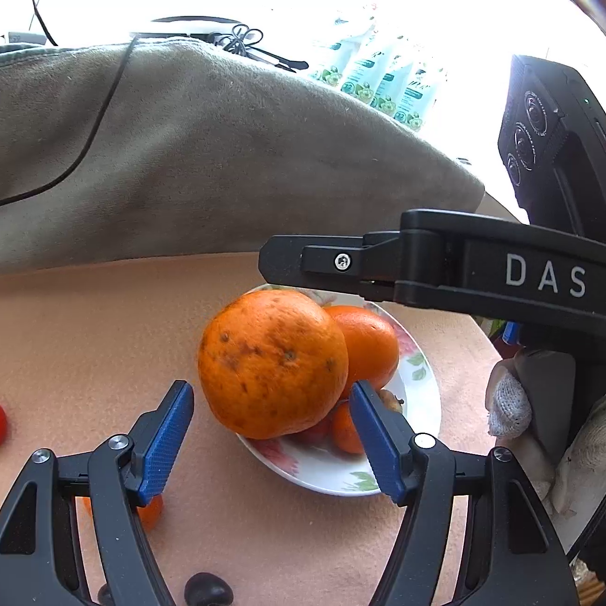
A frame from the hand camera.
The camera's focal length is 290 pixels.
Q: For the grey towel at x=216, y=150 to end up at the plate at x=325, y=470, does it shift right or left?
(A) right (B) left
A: A
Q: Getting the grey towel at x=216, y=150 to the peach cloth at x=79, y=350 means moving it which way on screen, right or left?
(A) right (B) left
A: B
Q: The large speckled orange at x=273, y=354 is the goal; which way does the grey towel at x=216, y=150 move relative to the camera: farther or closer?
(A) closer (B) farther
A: A
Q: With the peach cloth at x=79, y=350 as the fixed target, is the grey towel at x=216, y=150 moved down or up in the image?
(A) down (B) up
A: A
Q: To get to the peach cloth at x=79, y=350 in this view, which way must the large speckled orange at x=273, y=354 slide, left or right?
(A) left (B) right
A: A
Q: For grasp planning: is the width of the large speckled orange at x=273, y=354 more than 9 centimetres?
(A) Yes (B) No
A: B
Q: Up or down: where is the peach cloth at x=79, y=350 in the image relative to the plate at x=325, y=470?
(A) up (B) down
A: A
